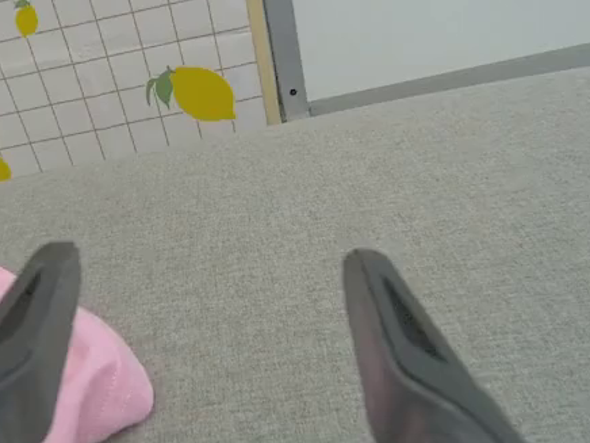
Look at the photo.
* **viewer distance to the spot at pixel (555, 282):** 275 millimetres
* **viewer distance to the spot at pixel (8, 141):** 909 millimetres
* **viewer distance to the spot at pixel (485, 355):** 246 millimetres
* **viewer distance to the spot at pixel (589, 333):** 253 millimetres
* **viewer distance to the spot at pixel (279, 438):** 223 millimetres
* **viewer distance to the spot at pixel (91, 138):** 924 millimetres
